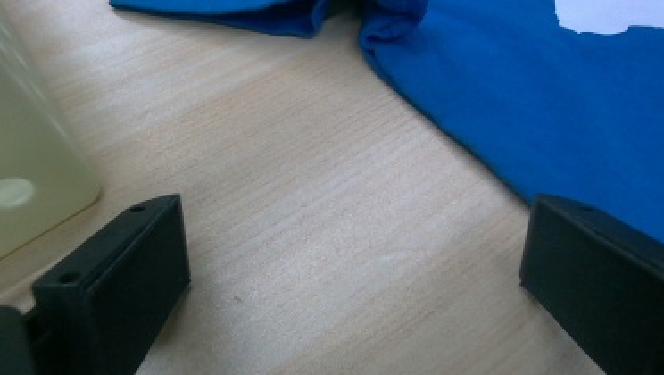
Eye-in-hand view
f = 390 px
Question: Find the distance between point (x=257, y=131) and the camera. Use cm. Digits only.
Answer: 12.1

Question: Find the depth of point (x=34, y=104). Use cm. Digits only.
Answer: 8.1

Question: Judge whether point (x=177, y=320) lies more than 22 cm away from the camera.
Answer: Nope.

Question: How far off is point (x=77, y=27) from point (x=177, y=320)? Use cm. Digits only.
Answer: 11.8

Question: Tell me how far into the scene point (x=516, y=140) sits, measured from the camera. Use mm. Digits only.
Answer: 120

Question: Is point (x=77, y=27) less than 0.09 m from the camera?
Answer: Nope.

